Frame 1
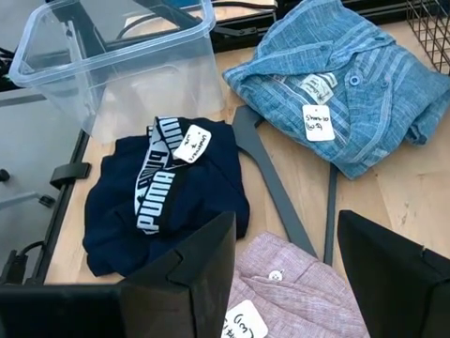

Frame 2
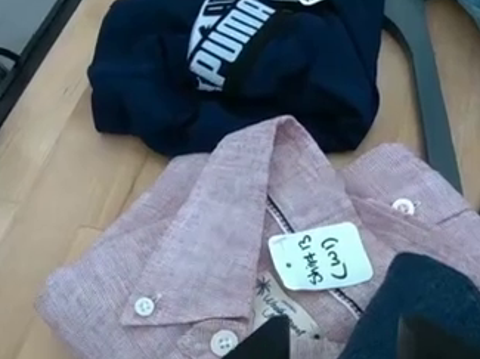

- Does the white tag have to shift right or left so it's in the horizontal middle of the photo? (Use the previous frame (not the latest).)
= left
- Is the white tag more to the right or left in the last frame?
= right
